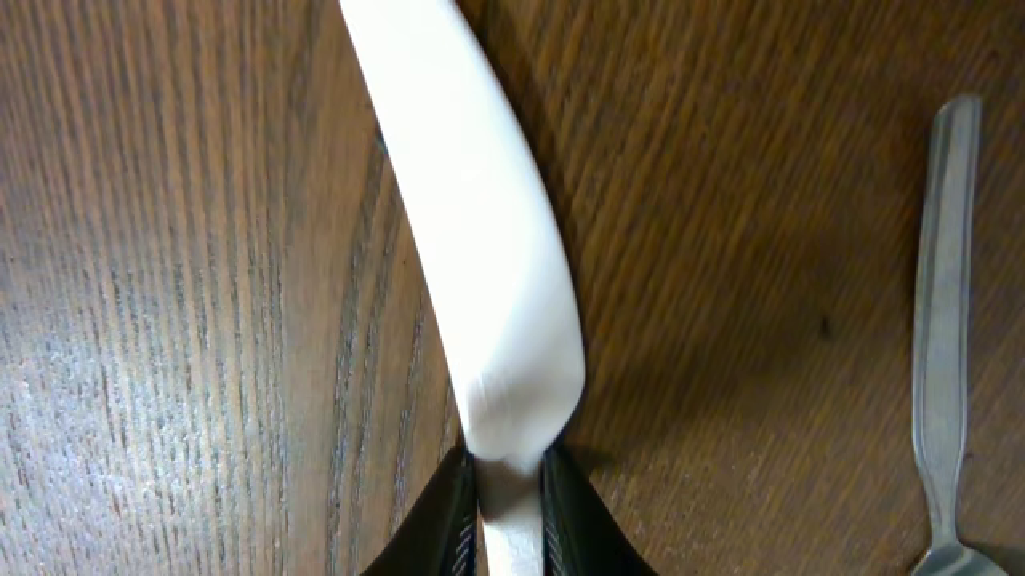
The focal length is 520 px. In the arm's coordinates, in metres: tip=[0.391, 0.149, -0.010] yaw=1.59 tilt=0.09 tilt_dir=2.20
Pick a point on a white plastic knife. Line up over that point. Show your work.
White plastic knife: at (474, 199)
Going straight down, the gripper lands at: (508, 469)
Gap right in the picture ≈ -0.005 m
Gap up in the picture ≈ 0.051 m
Picture right, in the arm's axes = (cos(yaw), sin(yaw)) = (cos(1.59), sin(1.59)) = (-0.019, 1.000)
Picture up, in the arm's axes = (-sin(yaw), cos(yaw)) = (-1.000, -0.019)
Move = gap right × picture right + gap up × picture up = -0.005 × (-0.019, 1.000) + 0.051 × (-1.000, -0.019) = (-0.051, -0.006) m
Target = tip + move = (0.391, 0.149) + (-0.051, -0.006) = (0.340, 0.143) m
Distance to move = √((-0.051)² + (-0.006)²) = 0.051 m
Lined up to begin with (within 0.02 m)? 0.051 ≥ 0.02, so no
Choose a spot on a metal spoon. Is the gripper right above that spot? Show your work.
Metal spoon: at (963, 111)
Going straight down, the gripper lands at: (508, 469)
Gap right in the picture ≈ 0.066 m
Gap up in the picture ≈ 0.064 m
Picture right, in the arm's axes = (cos(yaw), sin(yaw)) = (cos(1.59), sin(1.59)) = (-0.019, 1.000)
Picture up, in the arm's axes = (-sin(yaw), cos(yaw)) = (-1.000, -0.019)
Move = gap right × picture right + gap up × picture up = 0.066 × (-0.019, 1.000) + 0.064 × (-1.000, -0.019) = (-0.065, 0.065) m
Target = tip + move = (0.391, 0.149) + (-0.065, 0.065) = (0.326, 0.214) m
Distance to move = √((-0.065)² + 0.065²) = 0.092 m
Lined up (within 0.02 m)? 0.092 ≥ 0.02, so no
